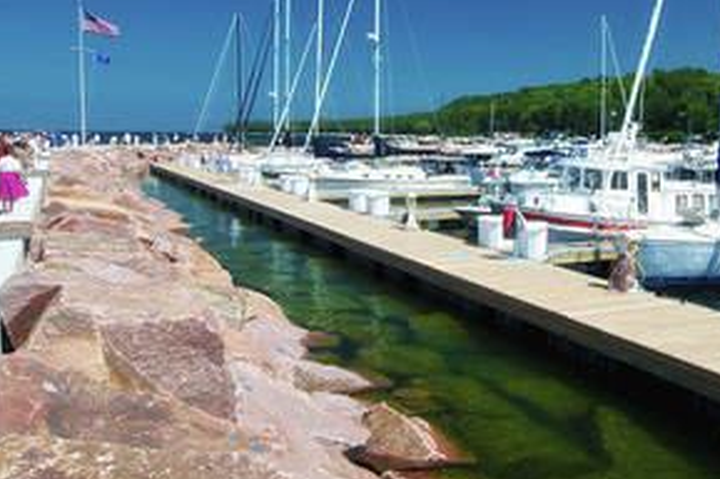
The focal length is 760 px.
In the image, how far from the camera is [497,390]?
11.1 metres

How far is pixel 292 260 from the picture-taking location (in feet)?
74.8

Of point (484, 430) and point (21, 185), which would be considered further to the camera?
point (21, 185)

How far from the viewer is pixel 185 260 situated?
16190mm

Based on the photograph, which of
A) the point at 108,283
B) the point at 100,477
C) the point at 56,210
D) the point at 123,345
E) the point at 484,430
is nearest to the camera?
the point at 100,477

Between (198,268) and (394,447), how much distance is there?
7.73 metres

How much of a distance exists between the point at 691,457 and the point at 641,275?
9.05 meters

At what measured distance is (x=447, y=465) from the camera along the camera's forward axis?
8510mm

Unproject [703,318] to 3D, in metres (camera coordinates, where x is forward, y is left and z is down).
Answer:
(10.87, -5.21, 1.22)

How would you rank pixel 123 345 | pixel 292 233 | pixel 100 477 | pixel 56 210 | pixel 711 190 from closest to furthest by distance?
pixel 100 477 → pixel 123 345 → pixel 56 210 → pixel 711 190 → pixel 292 233

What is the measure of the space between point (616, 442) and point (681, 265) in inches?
346

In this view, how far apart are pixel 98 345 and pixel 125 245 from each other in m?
5.25

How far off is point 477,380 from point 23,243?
822cm

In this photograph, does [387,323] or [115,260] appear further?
[387,323]

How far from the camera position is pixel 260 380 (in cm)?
875

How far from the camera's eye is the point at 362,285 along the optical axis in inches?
742

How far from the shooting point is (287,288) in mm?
18971

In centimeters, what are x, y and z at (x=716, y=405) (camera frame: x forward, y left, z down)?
(913, -452, 214)

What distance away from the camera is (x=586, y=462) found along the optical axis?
8.65 meters

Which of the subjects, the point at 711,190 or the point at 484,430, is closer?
the point at 484,430

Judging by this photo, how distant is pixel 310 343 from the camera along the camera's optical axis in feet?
45.3

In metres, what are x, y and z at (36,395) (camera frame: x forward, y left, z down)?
(5.11, 1.91, 0.93)

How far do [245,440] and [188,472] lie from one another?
5.57 feet
